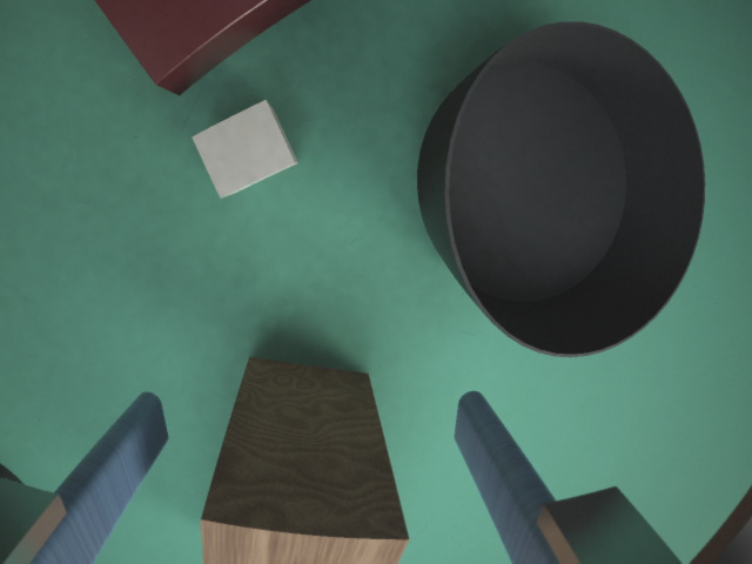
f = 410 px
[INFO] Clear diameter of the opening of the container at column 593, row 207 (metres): 0.130
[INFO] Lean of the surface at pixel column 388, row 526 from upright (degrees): 0
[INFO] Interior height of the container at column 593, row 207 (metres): 0.054
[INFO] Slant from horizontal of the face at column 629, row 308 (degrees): 86
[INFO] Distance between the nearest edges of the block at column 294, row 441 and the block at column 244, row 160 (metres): 0.082
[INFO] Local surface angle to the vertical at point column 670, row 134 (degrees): 4
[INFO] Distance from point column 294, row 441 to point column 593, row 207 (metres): 0.185
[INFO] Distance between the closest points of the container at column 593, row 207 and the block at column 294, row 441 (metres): 0.063
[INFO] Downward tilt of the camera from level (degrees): 72
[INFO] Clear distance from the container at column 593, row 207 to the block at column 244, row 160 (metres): 0.051
